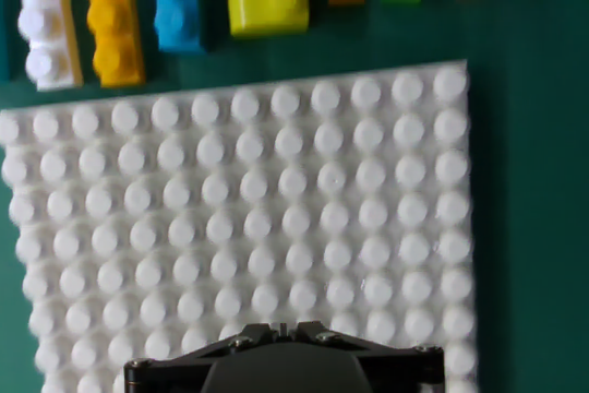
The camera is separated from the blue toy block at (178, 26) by 36.0 cm.
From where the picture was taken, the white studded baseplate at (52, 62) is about 38.6 cm away.
